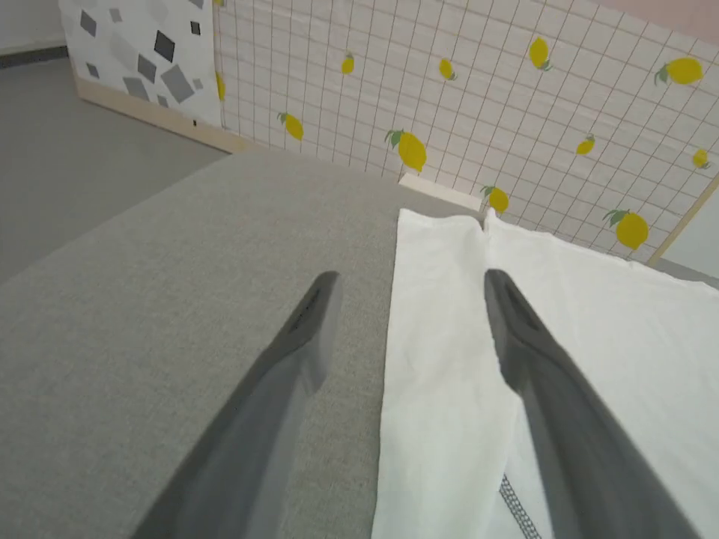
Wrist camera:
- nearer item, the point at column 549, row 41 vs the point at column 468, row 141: The point at column 549, row 41
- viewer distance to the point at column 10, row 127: 116.1 cm
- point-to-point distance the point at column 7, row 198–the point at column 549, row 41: 130.8 cm
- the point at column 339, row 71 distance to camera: 91.9 cm
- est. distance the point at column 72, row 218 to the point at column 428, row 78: 90.8 cm
